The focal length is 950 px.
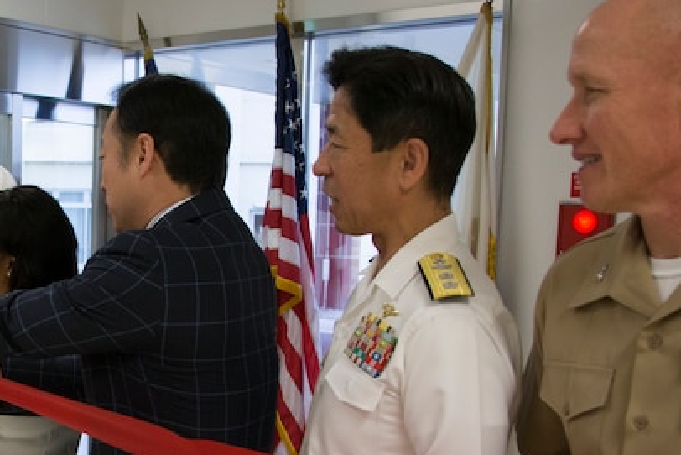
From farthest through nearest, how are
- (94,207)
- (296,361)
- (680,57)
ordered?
1. (94,207)
2. (296,361)
3. (680,57)

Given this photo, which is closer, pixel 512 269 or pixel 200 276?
pixel 200 276

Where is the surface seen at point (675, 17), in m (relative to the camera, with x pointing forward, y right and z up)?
(1.24, 0.40, 0.25)

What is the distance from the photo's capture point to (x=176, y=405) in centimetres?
170

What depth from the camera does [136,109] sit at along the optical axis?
1.77 metres

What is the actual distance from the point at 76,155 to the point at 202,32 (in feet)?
3.54

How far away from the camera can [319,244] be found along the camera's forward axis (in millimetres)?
5179

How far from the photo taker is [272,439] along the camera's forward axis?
1889 mm

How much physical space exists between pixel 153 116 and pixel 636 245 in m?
0.88

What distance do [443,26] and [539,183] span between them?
93 cm

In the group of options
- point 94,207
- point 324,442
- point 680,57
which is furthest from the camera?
point 94,207

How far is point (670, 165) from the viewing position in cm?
126

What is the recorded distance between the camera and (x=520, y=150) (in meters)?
4.57

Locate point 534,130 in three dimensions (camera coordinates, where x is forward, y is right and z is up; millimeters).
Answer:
(4535, 874, 441)

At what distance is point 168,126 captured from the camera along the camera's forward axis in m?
1.77

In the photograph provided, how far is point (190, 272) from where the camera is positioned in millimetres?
1662

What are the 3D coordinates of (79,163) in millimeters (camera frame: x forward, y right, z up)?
(5735, -1598, 394)

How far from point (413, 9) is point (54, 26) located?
2.08 metres

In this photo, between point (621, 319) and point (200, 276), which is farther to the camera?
point (200, 276)

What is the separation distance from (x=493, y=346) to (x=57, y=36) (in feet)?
14.9

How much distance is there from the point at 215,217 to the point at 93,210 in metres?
4.23

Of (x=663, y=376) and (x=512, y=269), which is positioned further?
(x=512, y=269)

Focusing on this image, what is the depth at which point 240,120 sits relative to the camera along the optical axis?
560 cm
